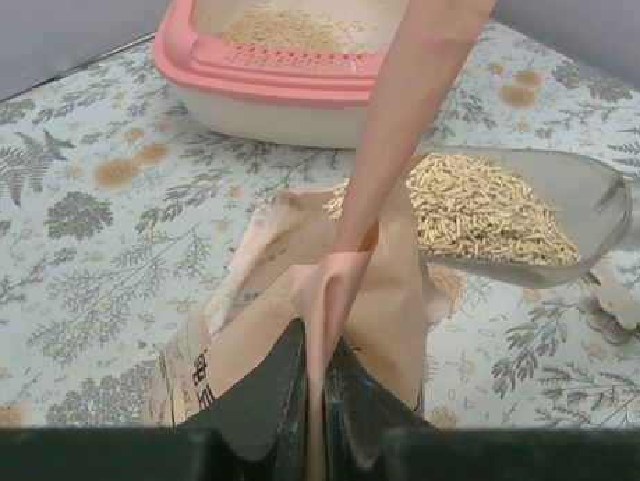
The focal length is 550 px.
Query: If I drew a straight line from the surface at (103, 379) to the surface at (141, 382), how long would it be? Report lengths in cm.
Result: 3cm.
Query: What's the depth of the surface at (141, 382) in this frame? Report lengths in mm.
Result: 384mm.
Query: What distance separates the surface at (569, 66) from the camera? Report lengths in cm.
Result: 65cm.
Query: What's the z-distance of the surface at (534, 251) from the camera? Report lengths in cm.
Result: 22cm.
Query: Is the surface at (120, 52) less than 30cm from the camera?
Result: No.
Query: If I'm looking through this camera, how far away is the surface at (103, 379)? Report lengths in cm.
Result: 39cm.
